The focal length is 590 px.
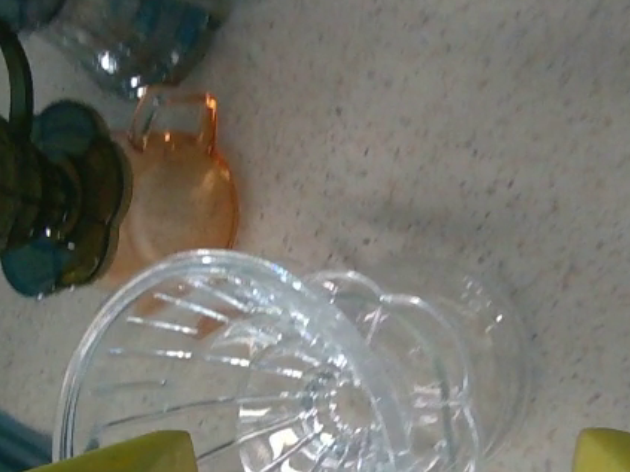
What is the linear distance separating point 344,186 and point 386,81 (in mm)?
61

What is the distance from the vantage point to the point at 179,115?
1.108 feet

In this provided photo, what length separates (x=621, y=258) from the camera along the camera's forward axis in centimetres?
24.9

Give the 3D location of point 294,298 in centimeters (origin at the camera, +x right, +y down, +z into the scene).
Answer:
(-0.5, 1.4, 13.6)

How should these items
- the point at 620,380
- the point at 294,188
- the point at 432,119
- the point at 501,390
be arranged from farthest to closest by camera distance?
the point at 294,188, the point at 432,119, the point at 501,390, the point at 620,380

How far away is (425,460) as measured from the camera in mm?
288

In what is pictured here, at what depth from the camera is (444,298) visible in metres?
0.289

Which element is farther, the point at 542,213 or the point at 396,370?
the point at 396,370

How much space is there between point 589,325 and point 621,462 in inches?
7.93

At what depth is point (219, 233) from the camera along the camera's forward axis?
1.157 ft

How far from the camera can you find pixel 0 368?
453 millimetres

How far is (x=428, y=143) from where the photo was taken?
29.8 cm

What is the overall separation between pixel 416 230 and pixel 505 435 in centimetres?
11.0

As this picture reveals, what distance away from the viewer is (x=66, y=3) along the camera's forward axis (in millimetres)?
296

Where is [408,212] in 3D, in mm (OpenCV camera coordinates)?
(49, -12, 301)

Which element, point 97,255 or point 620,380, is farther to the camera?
point 97,255

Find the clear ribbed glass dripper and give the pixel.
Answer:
[253,401]

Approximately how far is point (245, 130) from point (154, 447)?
28.7 cm
